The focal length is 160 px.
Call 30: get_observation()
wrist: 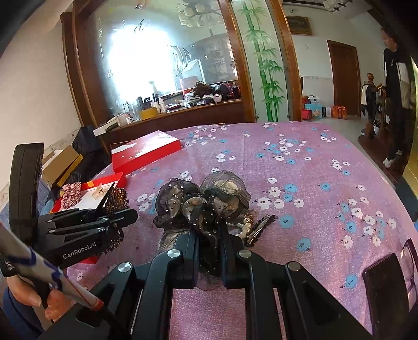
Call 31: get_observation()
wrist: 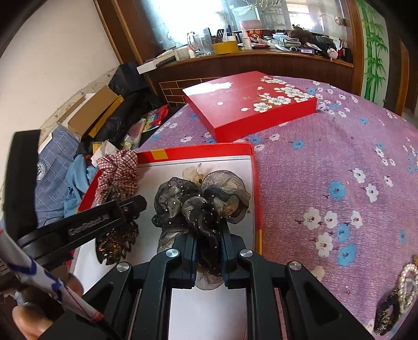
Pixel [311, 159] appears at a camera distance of 20 centimetres.
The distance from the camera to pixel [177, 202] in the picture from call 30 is 12 centimetres.
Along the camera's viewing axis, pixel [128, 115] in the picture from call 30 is 91 centimetres out.
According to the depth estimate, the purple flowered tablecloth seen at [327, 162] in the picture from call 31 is 18 centimetres from the camera.
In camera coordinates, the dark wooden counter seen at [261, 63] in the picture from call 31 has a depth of 48 centimetres.
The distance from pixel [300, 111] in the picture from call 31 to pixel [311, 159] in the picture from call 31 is 12 centimetres.
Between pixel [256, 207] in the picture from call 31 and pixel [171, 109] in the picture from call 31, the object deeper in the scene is pixel [171, 109] in the picture from call 31.
